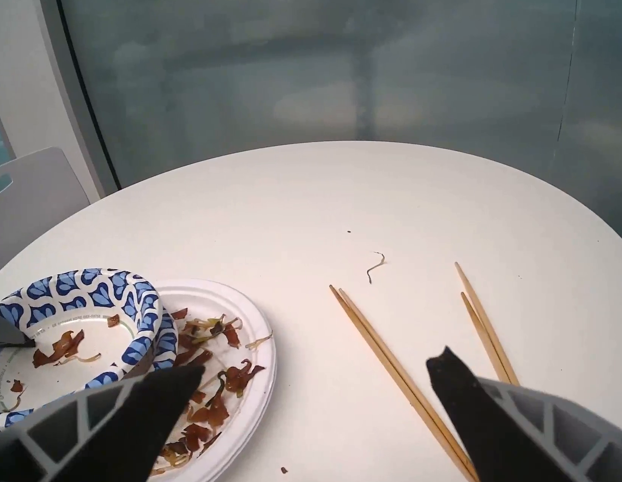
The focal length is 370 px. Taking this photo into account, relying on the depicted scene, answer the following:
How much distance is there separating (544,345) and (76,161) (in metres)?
1.44

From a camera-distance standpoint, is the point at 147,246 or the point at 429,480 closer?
the point at 429,480

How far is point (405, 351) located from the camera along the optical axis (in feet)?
1.04

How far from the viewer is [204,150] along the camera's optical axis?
3.702ft

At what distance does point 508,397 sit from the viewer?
0.07 metres

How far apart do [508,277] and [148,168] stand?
119.2 centimetres

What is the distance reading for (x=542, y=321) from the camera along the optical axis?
32.5 centimetres

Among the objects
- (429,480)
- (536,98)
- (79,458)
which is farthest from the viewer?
(536,98)

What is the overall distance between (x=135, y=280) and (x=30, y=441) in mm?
294

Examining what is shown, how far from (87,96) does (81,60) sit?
0.386 feet

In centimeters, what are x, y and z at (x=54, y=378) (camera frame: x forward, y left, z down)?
(29.0, 22.6, 11.7)

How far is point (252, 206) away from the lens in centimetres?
61.0

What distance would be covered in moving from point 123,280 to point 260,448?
0.20 m

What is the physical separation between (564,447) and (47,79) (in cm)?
147.1

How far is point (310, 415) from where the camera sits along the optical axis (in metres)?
0.27

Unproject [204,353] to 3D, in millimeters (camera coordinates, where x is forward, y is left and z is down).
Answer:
(328, 98, 102)

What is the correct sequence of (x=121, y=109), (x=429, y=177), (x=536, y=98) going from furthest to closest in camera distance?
(x=121, y=109)
(x=536, y=98)
(x=429, y=177)

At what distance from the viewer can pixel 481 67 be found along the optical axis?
738mm

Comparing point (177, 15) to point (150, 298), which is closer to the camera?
point (150, 298)

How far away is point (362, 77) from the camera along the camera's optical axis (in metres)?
0.85

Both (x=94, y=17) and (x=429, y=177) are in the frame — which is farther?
(x=94, y=17)

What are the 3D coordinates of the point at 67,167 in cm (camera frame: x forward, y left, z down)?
(107.7, 74.6, -23.5)

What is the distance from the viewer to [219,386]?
0.30 m
